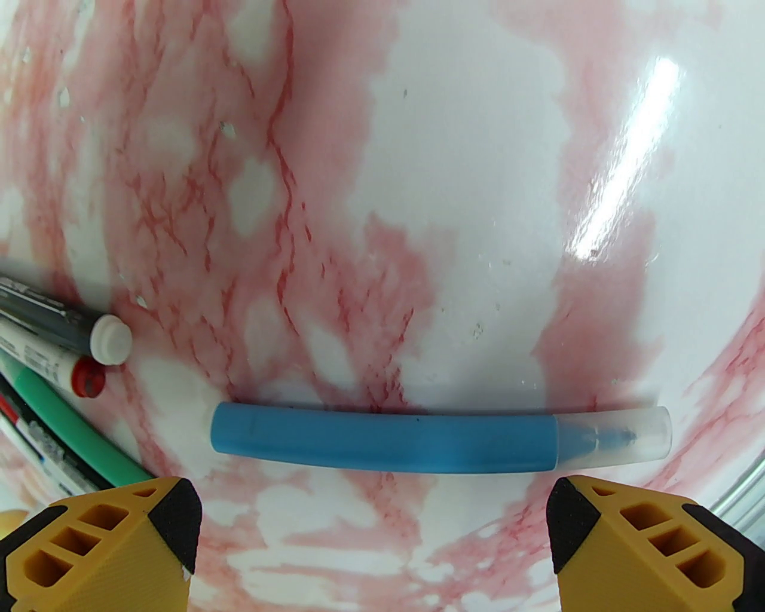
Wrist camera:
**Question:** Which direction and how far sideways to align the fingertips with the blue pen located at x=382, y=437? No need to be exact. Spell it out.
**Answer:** Right: eight millimetres.

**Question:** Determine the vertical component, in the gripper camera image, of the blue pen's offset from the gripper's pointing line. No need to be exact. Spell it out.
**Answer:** Up: nine millimetres.

